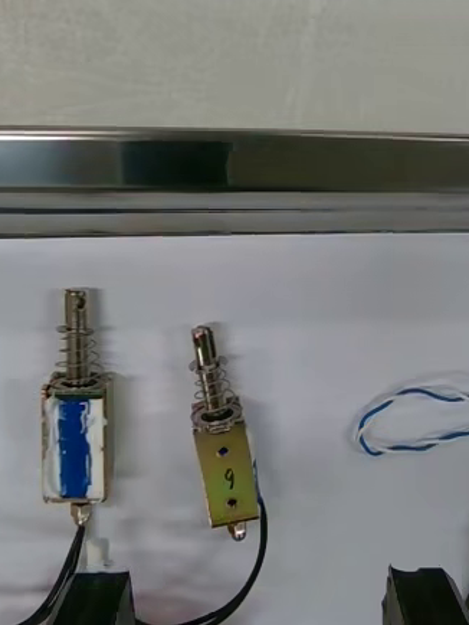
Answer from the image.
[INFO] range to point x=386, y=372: 6.2 in
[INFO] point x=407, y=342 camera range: 6.2 in
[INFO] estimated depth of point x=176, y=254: 5.6 in
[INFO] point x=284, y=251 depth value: 5.8 in
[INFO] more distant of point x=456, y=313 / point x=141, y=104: point x=456, y=313
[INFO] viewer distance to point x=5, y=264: 5.5 in
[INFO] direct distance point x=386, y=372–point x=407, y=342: 0.4 in
